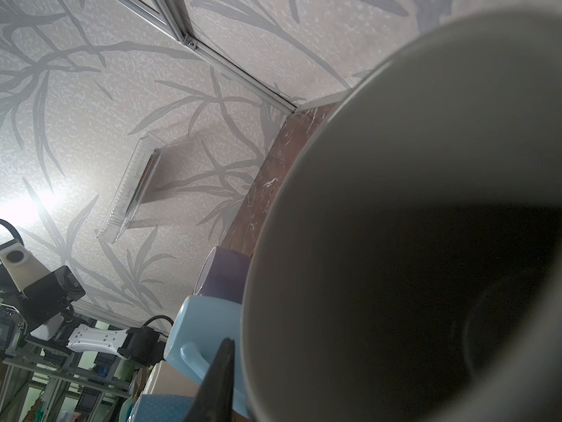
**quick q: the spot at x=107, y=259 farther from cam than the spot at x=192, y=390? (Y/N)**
Y

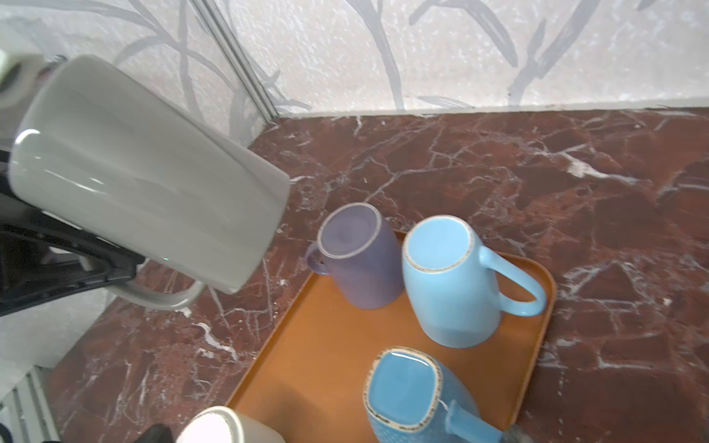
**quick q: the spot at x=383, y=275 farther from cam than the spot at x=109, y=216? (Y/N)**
Y

